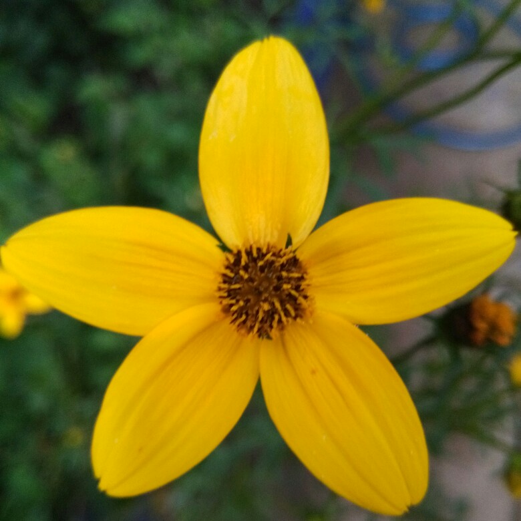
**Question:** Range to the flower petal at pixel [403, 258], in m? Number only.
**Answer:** 0.078

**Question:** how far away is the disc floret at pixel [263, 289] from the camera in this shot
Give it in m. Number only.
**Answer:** 0.083

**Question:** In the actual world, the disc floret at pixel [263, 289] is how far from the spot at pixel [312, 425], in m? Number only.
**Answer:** 0.015

